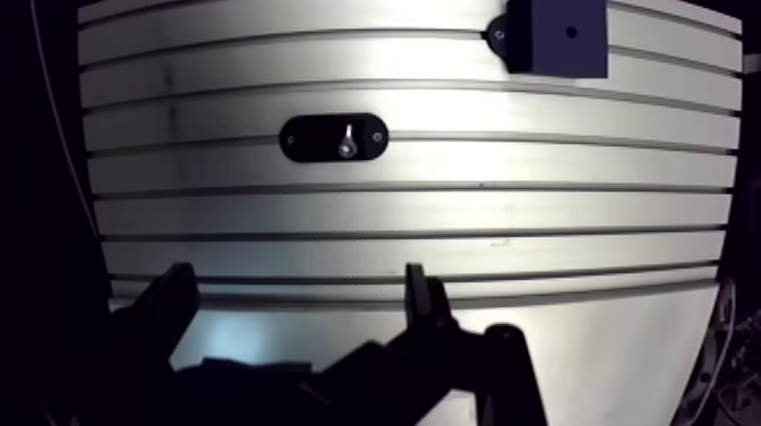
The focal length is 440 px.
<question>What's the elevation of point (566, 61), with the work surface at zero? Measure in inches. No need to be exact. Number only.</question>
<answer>3</answer>
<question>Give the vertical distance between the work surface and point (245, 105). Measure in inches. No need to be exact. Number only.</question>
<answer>0</answer>
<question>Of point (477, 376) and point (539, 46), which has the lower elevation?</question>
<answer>point (539, 46)</answer>
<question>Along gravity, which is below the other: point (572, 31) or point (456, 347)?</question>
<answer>point (572, 31)</answer>
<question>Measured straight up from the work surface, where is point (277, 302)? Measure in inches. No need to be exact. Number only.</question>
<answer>0</answer>
